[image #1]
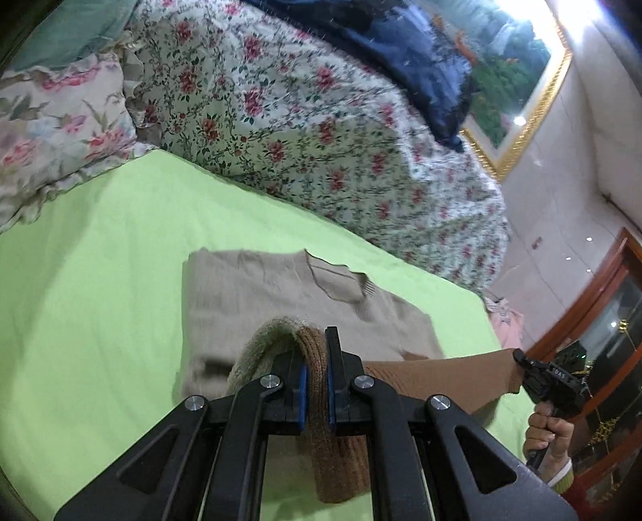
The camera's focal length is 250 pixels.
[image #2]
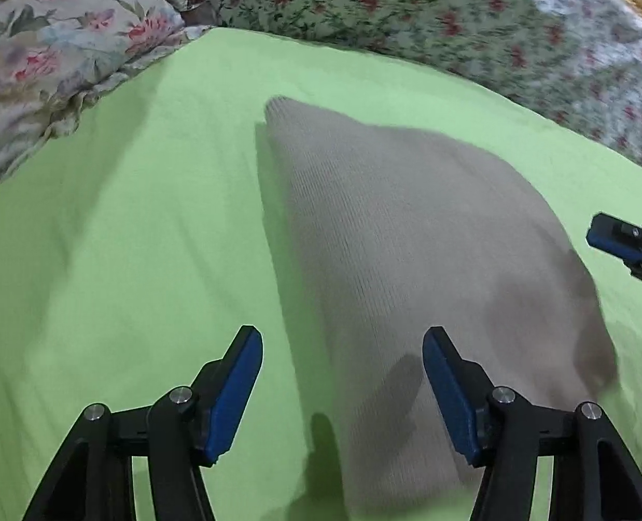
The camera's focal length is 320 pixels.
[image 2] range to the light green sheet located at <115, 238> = 21.2 centimetres
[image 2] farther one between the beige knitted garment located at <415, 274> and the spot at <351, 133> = the spot at <351, 133>
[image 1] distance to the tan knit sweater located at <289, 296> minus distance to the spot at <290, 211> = -14.0 centimetres
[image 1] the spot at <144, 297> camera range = 23.8 centimetres
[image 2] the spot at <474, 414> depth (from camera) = 6.7 centimetres
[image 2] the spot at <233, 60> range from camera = 35.1 centimetres
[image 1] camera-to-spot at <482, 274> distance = 88.8 centimetres
